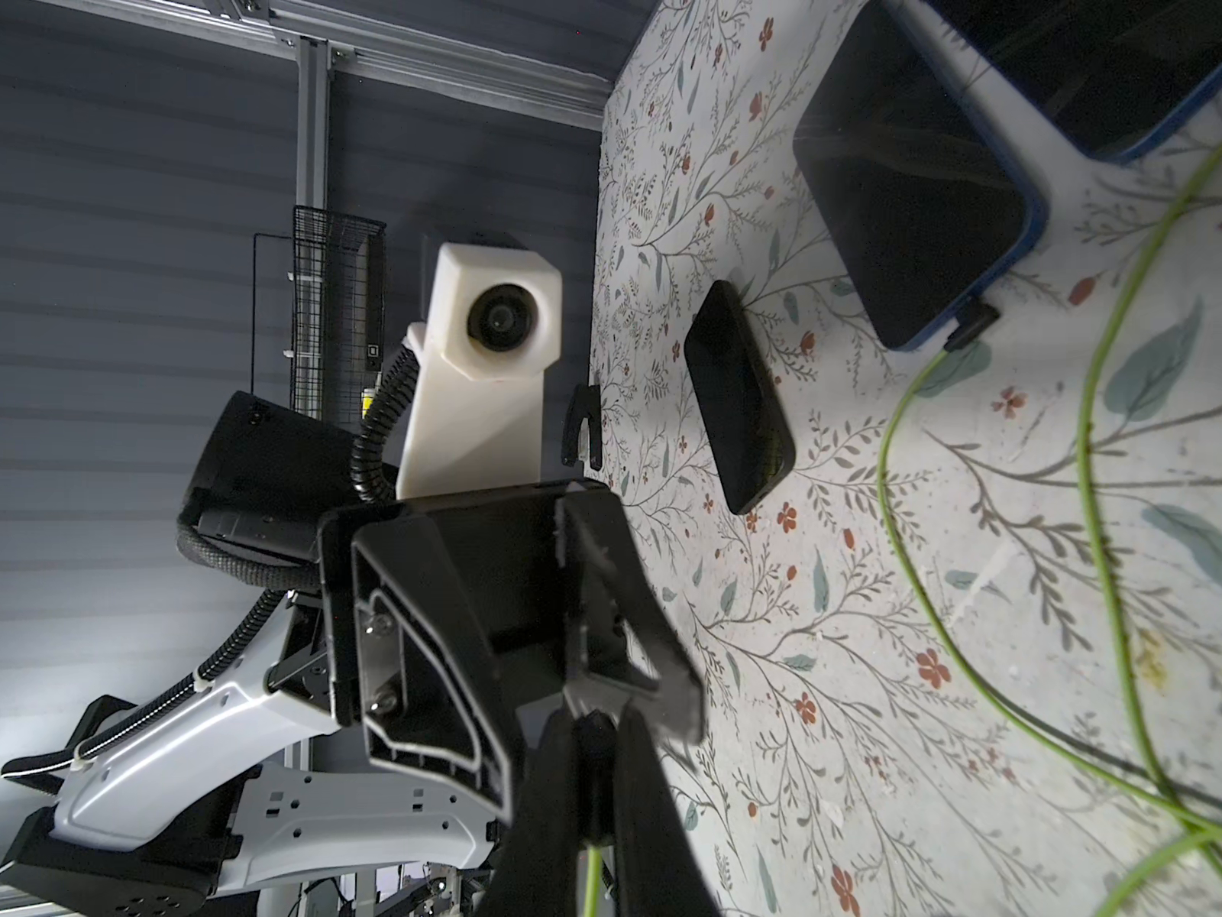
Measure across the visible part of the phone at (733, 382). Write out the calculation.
Physical span: about 14.7 cm
Opposite edges: (708, 290), (765, 495)
Span in pixels = sqrt((765 - 708)^2 + (495 - 290)^2) = 213 px
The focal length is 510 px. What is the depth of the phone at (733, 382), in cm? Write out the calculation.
Distance from the camera = focal length * physical span / span in pixels = 510 * 14.7 / 213 = 35.2 cm
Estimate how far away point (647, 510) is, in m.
0.505
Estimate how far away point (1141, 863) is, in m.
0.143
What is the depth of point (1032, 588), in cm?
17.2
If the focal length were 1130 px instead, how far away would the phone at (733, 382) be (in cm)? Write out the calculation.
Distance from the camera = focal length * physical span / span in pixels = 1130 * 14.7 / 213 = 78.0 cm
